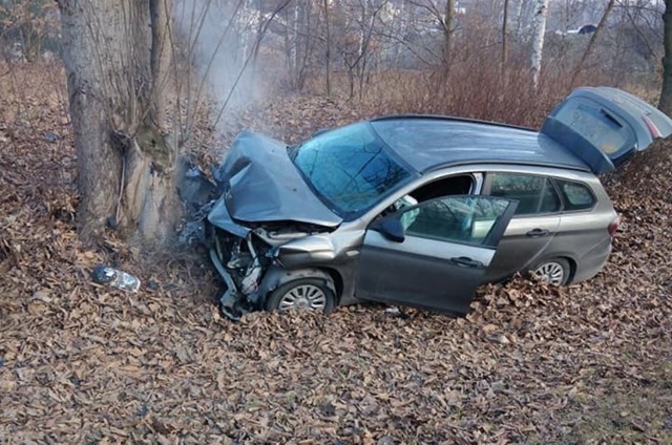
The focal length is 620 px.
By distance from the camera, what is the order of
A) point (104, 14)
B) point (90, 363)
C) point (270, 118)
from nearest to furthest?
point (90, 363), point (104, 14), point (270, 118)

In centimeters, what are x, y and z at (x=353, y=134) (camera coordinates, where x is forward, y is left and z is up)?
(661, -18, 93)

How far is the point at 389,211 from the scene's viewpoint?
5520 millimetres

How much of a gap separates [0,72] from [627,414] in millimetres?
7987

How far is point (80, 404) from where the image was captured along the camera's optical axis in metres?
3.93

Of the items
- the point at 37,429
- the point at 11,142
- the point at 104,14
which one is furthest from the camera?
the point at 11,142

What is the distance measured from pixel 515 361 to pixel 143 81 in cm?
410

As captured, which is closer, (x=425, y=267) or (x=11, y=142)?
(x=425, y=267)

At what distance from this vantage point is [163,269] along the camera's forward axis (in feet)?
18.6

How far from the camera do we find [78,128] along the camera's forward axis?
5551 millimetres

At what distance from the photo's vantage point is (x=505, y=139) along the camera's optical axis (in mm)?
6684

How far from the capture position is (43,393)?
399 cm

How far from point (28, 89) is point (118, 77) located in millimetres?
3790

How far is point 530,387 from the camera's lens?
15.7 ft

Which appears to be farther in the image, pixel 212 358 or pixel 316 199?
pixel 316 199

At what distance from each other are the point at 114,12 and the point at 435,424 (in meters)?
4.29

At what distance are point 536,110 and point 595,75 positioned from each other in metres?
3.49

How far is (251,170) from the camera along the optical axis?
19.8ft

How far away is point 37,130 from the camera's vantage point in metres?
7.79

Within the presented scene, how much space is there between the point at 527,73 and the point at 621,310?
17.4 ft

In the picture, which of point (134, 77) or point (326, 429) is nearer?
point (326, 429)

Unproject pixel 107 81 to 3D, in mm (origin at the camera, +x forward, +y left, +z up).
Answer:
(5441, 1997, 1235)

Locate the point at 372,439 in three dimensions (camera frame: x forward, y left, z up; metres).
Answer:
(3.88, -0.23, -1.35)
